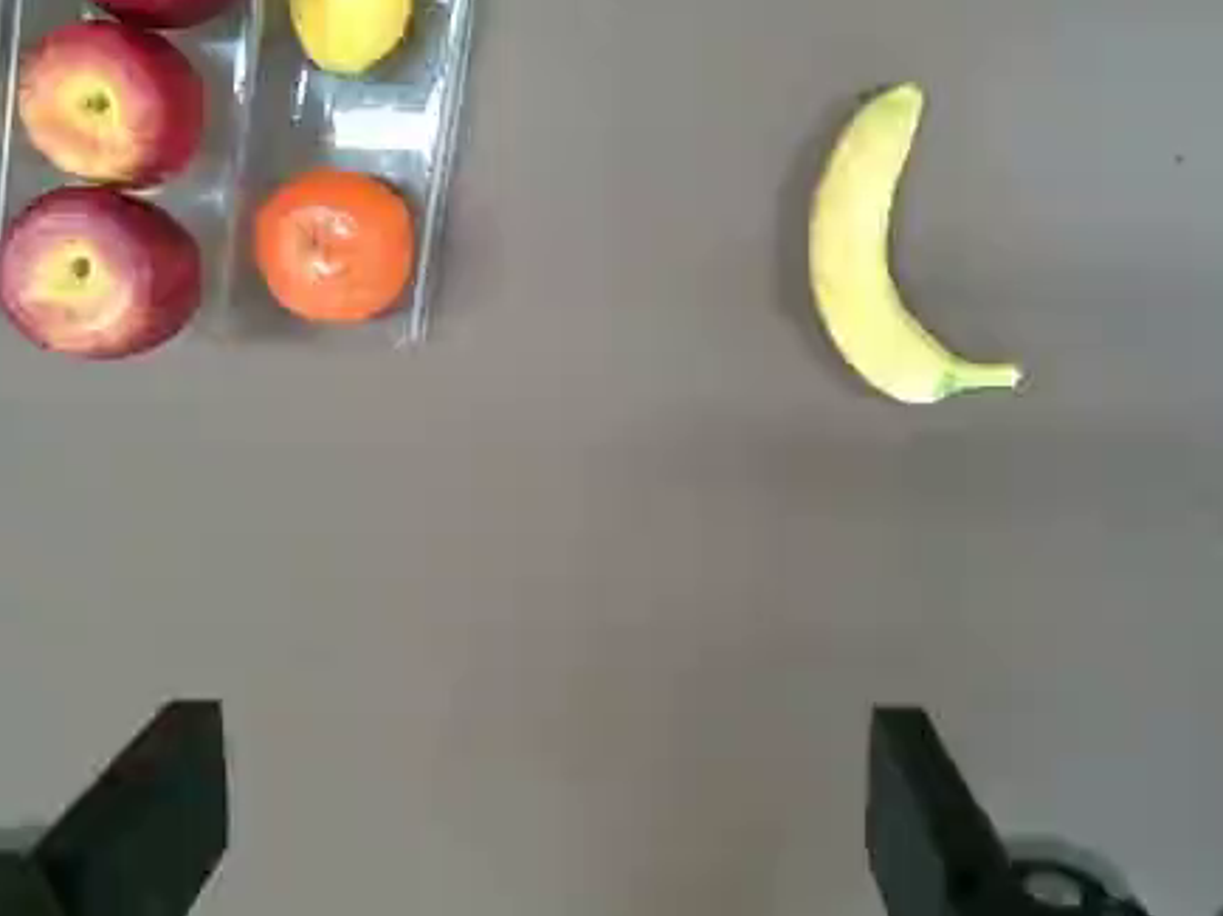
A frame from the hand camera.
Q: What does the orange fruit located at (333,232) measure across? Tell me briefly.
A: In reality, the orange fruit located at (333,232) is 7.3 cm wide.
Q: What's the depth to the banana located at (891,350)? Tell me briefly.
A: The camera sees the banana located at (891,350) at a depth of 56.5 cm.
